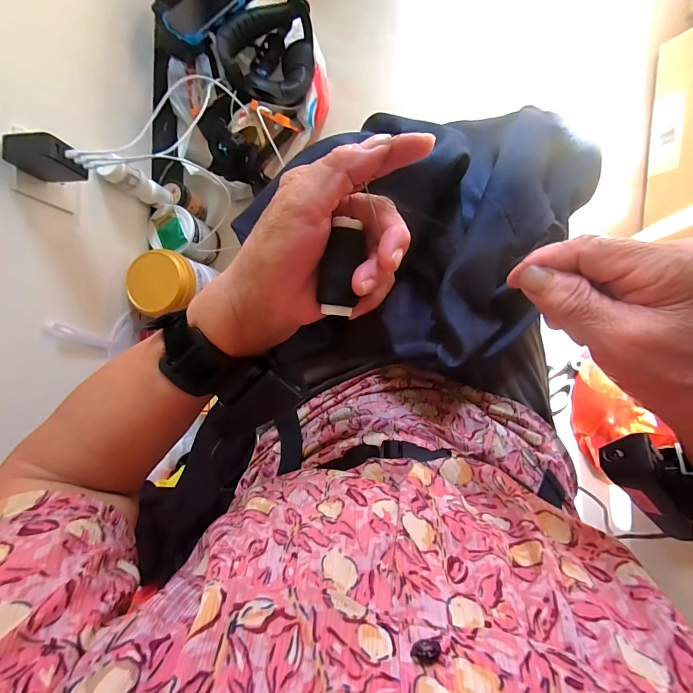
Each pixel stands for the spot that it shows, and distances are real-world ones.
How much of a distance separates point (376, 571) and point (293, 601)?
48 millimetres

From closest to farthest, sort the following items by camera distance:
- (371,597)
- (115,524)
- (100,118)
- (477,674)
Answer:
(477,674) → (371,597) → (115,524) → (100,118)

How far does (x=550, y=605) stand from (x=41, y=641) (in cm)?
22.0

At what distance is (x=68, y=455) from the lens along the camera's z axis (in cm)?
20.9

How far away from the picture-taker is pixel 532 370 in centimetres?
34.8

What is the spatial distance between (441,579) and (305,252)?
186 millimetres

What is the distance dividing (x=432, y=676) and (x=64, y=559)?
6.95 inches

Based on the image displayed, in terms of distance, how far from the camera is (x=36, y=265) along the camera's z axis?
0.478m

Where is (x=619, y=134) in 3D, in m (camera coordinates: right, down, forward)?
(0.544, -0.426, 0.700)

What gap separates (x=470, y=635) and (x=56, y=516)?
8.53 inches

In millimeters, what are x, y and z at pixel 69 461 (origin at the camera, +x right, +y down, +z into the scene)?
(-164, 68, 209)

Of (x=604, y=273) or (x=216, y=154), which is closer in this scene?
(x=604, y=273)

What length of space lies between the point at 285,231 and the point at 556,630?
0.741ft

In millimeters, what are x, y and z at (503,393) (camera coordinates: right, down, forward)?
(147, 43, 334)

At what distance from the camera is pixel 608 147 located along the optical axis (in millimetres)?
719

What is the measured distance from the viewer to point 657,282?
0.153 metres

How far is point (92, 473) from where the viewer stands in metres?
0.212

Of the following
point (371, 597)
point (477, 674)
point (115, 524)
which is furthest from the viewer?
point (115, 524)

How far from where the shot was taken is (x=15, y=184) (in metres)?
0.450

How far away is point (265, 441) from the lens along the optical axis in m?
0.373

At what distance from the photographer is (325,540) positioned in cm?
19.9

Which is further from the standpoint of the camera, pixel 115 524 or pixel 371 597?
pixel 115 524
